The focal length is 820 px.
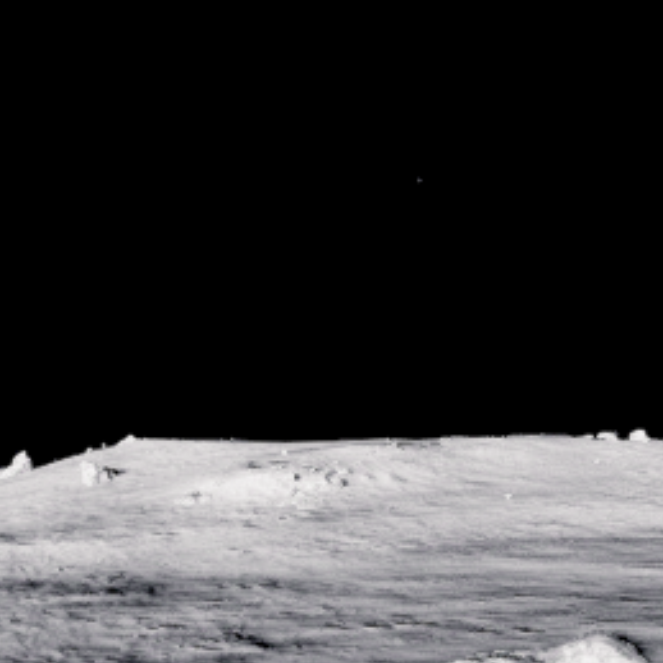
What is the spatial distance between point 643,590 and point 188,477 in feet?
165

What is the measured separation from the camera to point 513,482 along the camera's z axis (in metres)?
59.2

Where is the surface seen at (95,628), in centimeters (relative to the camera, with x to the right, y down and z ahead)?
(-652, 834, 2215)

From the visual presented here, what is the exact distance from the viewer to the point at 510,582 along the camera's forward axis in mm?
28483

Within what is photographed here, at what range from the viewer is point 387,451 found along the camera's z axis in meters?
69.7

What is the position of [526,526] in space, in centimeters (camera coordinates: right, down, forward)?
(1127, 1133, 4519)

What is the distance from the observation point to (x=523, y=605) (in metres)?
22.8

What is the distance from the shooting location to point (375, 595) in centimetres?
2655

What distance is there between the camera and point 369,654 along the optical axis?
1679cm

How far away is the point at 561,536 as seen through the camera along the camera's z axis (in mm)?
41732

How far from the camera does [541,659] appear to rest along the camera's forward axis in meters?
14.1

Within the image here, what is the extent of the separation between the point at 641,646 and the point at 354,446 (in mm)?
57653

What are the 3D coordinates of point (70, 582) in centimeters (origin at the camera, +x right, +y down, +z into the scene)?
(-1106, 1089, 3451)

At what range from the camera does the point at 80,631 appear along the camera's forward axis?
2182 centimetres
